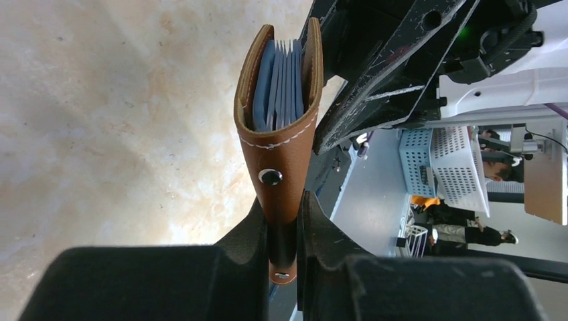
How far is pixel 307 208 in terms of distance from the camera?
11.2cm

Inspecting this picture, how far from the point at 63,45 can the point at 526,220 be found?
5.022 meters

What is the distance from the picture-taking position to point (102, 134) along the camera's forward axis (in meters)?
0.180

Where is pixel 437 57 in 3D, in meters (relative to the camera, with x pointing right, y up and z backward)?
(0.081, 0.056, -0.157)

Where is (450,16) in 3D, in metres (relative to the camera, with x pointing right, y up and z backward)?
(0.074, 0.066, -0.131)

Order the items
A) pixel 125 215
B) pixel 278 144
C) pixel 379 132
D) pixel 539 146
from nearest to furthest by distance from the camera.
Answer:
pixel 278 144
pixel 125 215
pixel 379 132
pixel 539 146

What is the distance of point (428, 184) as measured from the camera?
85.9 centimetres

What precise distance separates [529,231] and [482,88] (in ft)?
15.245

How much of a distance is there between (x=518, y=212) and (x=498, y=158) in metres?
3.409

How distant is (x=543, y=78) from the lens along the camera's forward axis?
0.353 m

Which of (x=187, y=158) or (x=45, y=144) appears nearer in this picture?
(x=45, y=144)

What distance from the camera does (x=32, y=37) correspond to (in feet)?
0.496

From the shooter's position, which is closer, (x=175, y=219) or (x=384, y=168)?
(x=175, y=219)

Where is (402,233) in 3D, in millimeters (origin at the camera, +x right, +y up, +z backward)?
(351, -225, -891)

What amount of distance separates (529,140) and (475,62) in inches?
34.33

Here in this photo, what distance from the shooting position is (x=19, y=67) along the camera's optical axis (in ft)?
0.481

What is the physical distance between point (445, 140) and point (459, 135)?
0.038 m

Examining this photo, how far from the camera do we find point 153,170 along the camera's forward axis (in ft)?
0.686

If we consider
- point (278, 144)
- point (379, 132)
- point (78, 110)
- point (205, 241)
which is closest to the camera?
point (278, 144)

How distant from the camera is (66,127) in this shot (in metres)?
0.164

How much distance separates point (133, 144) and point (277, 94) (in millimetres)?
147

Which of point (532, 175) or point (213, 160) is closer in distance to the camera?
point (213, 160)

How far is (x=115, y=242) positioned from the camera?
187 millimetres
